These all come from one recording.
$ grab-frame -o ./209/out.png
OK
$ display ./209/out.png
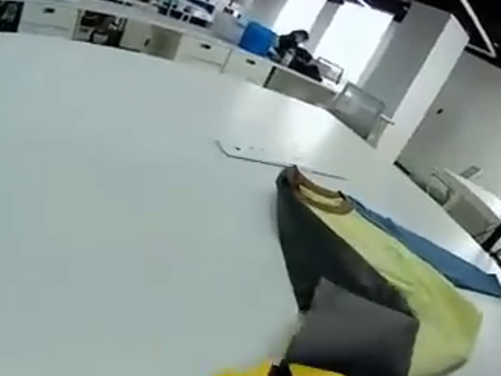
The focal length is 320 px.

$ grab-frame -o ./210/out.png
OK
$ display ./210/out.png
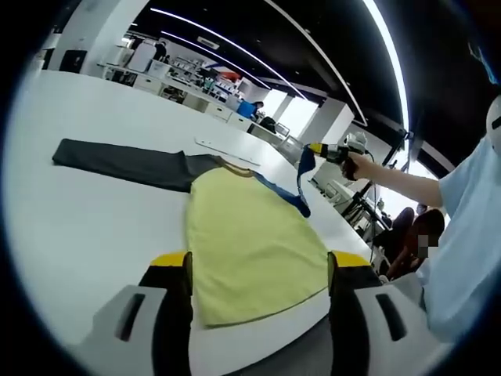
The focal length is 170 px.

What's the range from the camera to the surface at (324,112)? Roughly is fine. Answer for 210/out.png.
164 inches.
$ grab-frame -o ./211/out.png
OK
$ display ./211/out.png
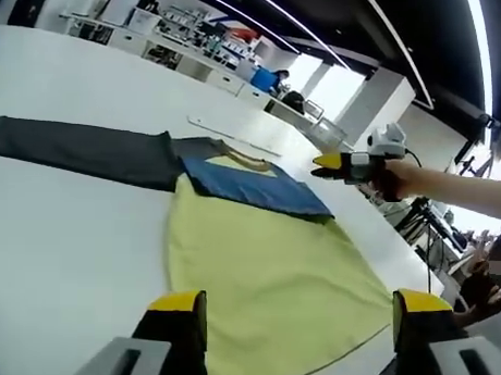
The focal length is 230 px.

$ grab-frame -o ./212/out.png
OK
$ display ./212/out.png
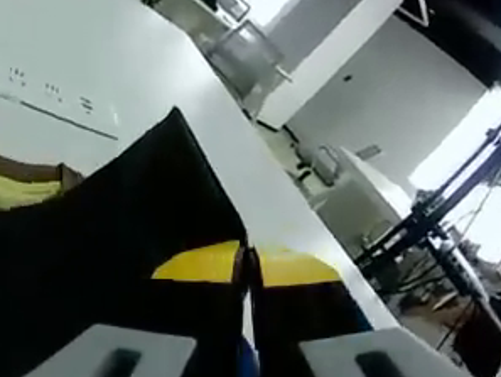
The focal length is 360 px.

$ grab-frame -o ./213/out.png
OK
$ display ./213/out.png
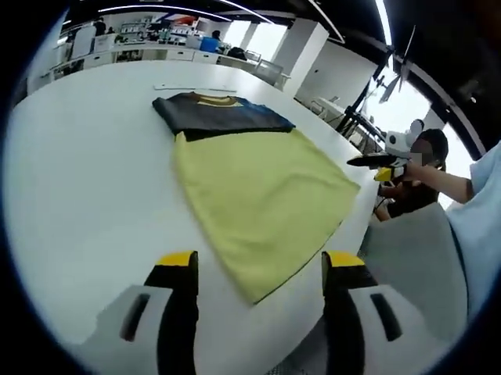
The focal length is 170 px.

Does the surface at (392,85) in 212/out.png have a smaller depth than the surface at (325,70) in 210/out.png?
Nope.
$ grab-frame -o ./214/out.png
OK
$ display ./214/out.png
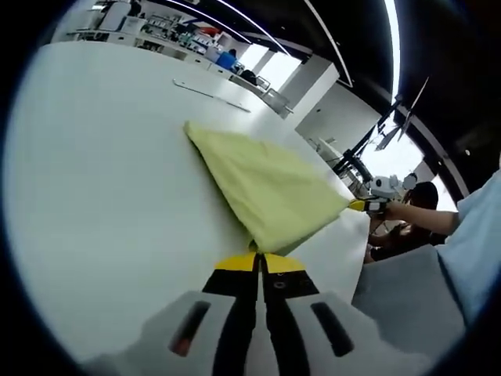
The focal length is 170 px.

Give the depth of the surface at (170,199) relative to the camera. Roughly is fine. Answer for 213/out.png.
6 inches.
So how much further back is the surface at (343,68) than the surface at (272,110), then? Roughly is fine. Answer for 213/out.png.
116 inches.
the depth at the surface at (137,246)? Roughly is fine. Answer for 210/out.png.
6 inches.
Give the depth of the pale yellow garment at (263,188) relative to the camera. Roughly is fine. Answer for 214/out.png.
8 inches.
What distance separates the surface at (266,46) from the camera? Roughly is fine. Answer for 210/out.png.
127 inches.
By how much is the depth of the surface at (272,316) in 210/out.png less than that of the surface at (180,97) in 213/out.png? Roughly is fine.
6 inches.
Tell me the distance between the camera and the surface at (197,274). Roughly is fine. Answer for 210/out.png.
7 inches.
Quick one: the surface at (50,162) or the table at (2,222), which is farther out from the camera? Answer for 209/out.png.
The surface at (50,162).
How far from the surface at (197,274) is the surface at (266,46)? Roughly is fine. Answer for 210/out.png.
189 inches.
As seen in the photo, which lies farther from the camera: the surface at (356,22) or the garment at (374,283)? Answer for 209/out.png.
The surface at (356,22).
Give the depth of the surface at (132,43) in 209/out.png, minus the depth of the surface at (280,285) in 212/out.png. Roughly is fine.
152 inches.
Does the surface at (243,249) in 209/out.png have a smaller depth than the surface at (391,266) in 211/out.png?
Yep.
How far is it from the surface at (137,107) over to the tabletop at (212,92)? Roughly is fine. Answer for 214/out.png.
13 inches.
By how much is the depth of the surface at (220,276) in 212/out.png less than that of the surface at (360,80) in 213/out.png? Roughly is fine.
125 inches.
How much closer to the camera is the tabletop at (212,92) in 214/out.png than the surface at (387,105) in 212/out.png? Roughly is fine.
160 inches.
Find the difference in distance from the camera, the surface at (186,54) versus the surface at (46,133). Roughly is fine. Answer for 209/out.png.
71 inches.
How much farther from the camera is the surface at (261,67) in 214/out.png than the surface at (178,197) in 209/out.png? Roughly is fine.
191 inches.
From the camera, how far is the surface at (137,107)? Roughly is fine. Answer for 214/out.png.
7 inches.
